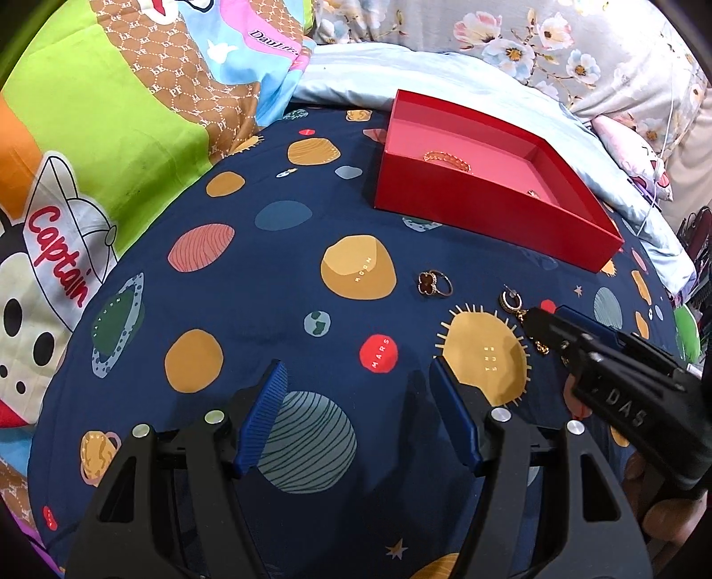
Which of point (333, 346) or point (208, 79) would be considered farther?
point (208, 79)

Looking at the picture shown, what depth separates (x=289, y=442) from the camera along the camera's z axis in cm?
10.5

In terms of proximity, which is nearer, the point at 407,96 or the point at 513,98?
the point at 407,96

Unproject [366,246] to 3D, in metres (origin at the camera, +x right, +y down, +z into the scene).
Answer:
(0.007, -0.027, 0.176)

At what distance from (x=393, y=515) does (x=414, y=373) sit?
0.237 ft

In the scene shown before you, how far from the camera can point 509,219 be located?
18.1 cm

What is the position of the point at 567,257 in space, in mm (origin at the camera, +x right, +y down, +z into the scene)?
(192, -29, 193)

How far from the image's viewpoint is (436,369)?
109 mm

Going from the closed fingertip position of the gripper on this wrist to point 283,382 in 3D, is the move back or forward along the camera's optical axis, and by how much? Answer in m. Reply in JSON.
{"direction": "back", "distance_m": 0.018}

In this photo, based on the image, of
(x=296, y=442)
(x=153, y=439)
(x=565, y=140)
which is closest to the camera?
(x=153, y=439)

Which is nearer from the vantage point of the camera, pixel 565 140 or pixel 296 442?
pixel 296 442

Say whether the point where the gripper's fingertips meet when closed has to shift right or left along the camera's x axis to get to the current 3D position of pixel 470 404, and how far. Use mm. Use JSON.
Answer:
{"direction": "right", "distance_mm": 39}

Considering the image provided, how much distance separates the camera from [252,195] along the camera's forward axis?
0.660 feet

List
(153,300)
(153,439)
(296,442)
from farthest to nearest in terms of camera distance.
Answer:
1. (153,300)
2. (296,442)
3. (153,439)

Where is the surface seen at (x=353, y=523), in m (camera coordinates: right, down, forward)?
(-0.001, 0.100, 0.086)

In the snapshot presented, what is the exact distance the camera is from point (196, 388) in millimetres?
112

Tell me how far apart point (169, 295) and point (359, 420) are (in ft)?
0.424

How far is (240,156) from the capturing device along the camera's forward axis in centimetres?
24.2

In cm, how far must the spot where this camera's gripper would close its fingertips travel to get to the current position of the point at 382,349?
1.6

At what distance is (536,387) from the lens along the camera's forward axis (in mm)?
132

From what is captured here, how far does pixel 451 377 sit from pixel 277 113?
383mm

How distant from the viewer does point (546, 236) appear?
183mm

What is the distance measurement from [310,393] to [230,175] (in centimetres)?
20.6

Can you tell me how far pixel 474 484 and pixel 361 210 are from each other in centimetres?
19.0

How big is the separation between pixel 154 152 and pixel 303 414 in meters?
0.224

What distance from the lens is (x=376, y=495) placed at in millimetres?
95

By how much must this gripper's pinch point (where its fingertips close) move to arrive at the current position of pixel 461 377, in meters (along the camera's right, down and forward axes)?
(0.056, 0.012, 0.002)
